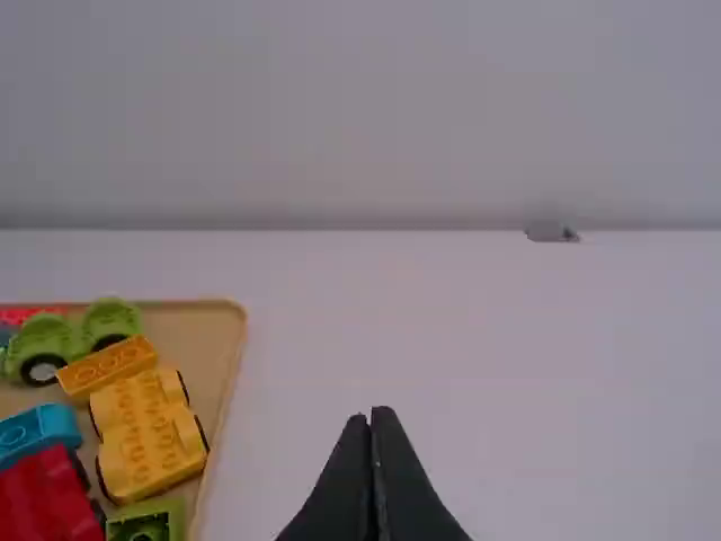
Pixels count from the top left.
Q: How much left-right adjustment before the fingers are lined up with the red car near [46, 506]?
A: Probably 17.3 centimeters to the left.
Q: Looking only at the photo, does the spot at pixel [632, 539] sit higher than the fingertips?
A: No.
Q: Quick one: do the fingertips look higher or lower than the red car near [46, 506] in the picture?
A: The fingertips are higher in the picture.
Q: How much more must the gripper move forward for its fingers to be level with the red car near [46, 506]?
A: 8.5 centimeters ahead.
